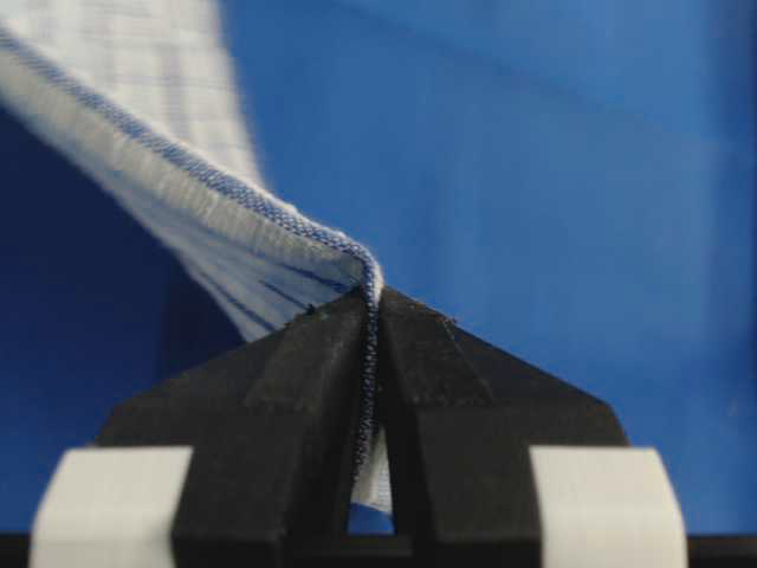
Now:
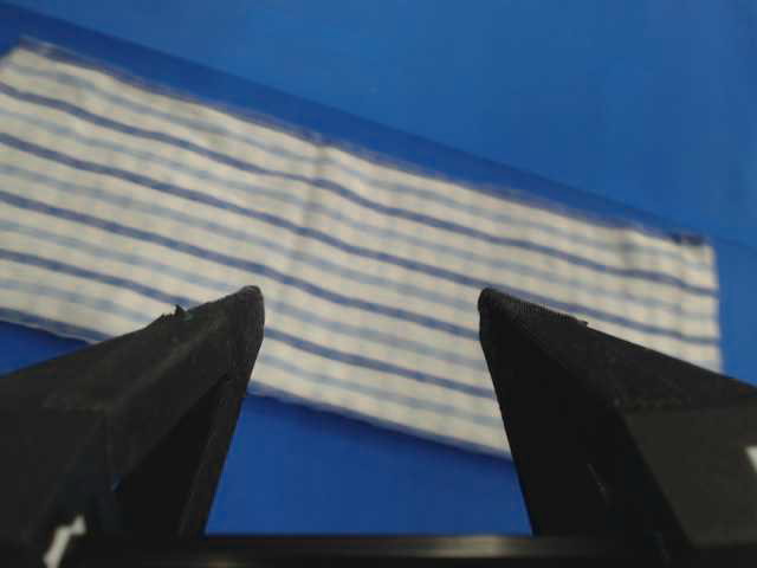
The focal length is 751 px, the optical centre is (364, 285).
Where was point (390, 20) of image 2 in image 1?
out of view
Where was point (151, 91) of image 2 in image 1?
out of view
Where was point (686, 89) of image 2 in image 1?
out of view
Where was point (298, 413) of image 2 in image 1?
out of view
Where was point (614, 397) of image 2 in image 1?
on the gripper
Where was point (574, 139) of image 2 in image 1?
out of view
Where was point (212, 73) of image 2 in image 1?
out of view
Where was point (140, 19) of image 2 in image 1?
out of view
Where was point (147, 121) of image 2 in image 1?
out of view
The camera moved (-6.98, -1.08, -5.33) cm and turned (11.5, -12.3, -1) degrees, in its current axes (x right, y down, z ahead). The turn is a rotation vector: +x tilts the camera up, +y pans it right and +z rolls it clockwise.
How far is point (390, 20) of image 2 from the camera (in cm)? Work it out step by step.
Match in image 1: out of view, so can't triangulate
Depth by eye: about 43.0 cm
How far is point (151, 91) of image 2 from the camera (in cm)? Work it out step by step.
Match in image 1: out of view, so can't triangulate
Depth by eye: about 37.8 cm
